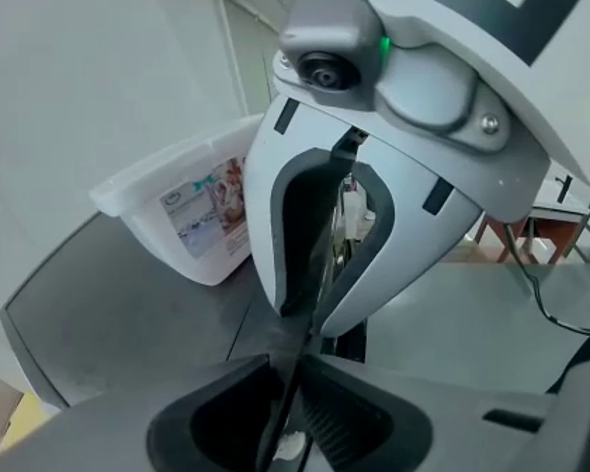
[request] Quick one: the point at (153,360) or the point at (187,129), which is farther out from the camera? Use a full sentence.
[reply] Of the point at (187,129) and the point at (153,360), the one sitting further away is the point at (187,129).
[request] Is the point at (440,219) nearer the camera than the point at (469,254), or is it the reverse? Use a full sentence.
[reply] Comparing the point at (440,219) and the point at (469,254), the smaller distance from the camera belongs to the point at (440,219).
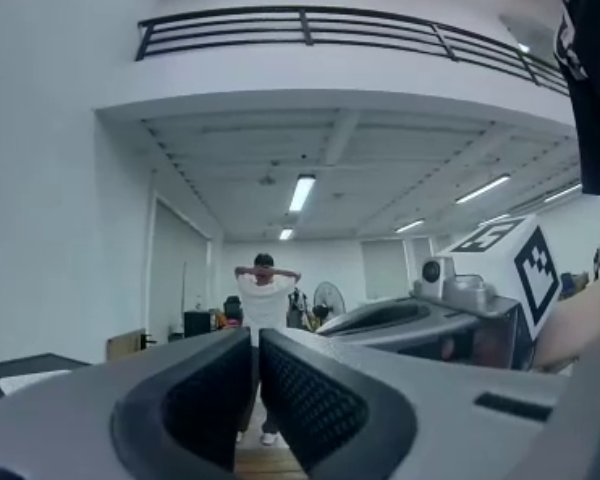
[request] Quick one: the point at (426,167) or the point at (92,212), which is farther out from the camera? Use a full sentence.
[reply] Of the point at (92,212) and the point at (426,167), the one sitting further away is the point at (426,167).
[request] Is the point at (188,294) nearer the camera than the point at (131,193), or is it the reverse? Use a full sentence.
[reply] Comparing the point at (188,294) and the point at (131,193), the smaller distance from the camera belongs to the point at (131,193).
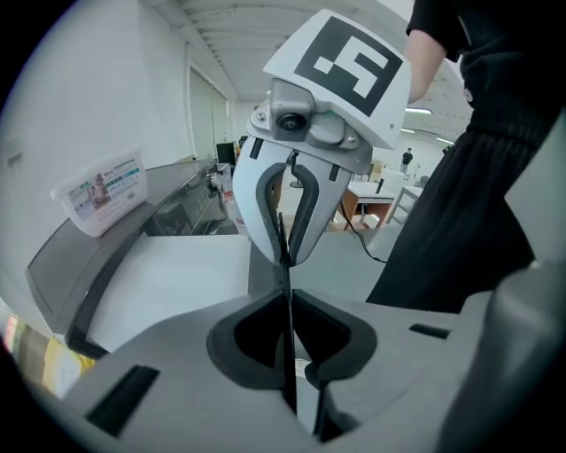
[request] Quick one: the point at (275,219) or the point at (360,214), which is farther out from the camera? Use a full sentence.
[reply] Of the point at (360,214) and the point at (275,219), the one sitting further away is the point at (360,214).
[request] Is the point at (304,268) nearer the camera than the point at (338,239), or is it the reverse? Use a full sentence.
[reply] Comparing the point at (304,268) and the point at (338,239), the smaller distance from the camera belongs to the point at (304,268).
